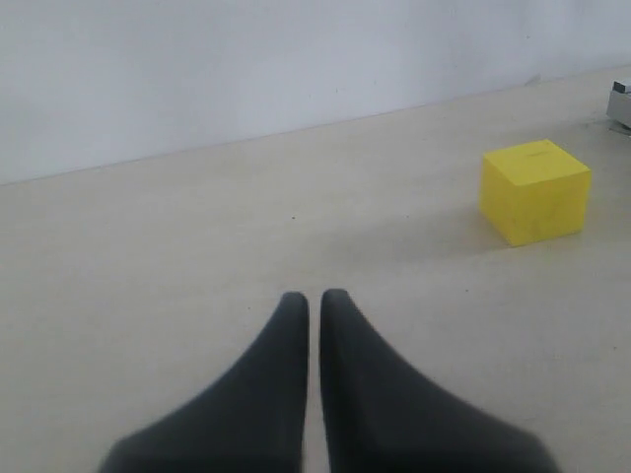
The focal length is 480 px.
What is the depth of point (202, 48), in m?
0.60
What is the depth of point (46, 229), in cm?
52.7
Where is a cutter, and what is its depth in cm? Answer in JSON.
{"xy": [622, 100], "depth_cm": 52.9}
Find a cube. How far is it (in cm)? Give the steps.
Location: (533, 190)
Opposite edges: (479, 203), (591, 179)
Apparent size = sqrt((591 - 479)^2 + (203 - 179)^2) = 115 px
Physical size ≈ 9.1 cm
Distance from the camera = focal length * physical size / apparent size = 480 * 9.1 / 115 = 38.0 cm
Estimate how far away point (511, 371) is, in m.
0.30
